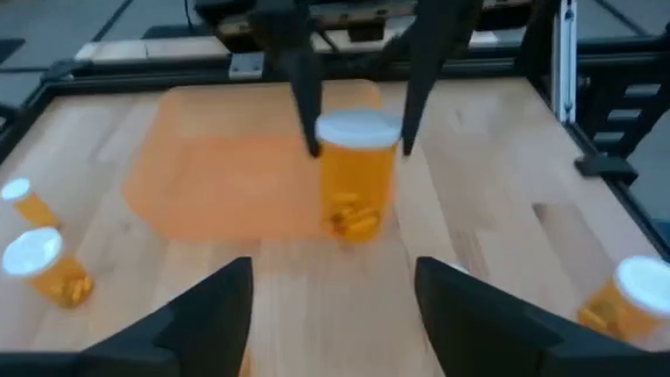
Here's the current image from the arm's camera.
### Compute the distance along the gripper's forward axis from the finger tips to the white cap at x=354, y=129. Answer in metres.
Approximately 0.092 metres.

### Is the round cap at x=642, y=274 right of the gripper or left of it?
Right.

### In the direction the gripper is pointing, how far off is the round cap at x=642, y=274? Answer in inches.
Approximately 5.2 inches.

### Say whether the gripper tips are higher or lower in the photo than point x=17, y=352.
Higher.

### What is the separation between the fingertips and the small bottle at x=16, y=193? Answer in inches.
Approximately 14.6 inches.

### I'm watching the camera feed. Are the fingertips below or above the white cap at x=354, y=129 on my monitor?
Below.

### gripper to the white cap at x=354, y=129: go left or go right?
Right.

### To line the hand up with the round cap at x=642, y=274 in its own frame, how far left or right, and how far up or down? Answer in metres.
0.227 metres right, then 0.075 metres down.

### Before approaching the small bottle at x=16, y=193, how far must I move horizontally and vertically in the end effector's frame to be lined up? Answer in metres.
0.280 metres left, then 0.049 metres down.

